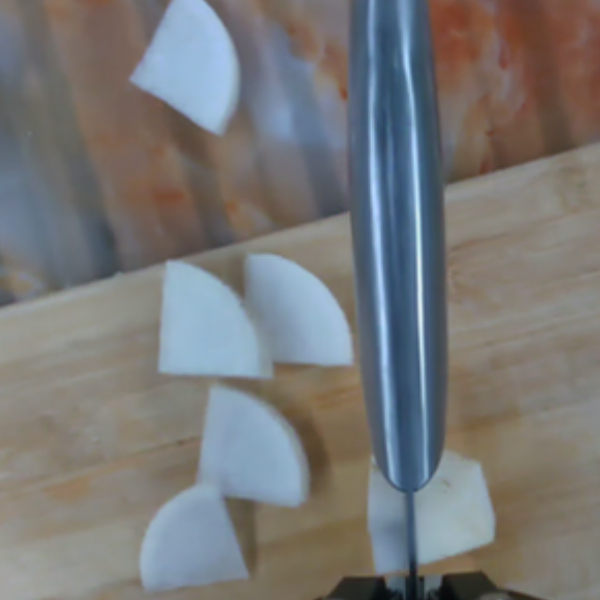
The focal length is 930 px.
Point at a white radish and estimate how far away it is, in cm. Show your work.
Location: (187, 73)
Opposite edges: (175, 108), (220, 22)
Apparent size = √((220 − 175)² + (108 − 22)²) = 97 px
Actual size ≈ 3.2 cm
Distance = focal length × actual size / apparent size = 930 × 3.2 / 97 = 30.7 cm
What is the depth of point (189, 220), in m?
0.322
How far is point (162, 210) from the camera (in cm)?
32.2
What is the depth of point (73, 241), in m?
0.325
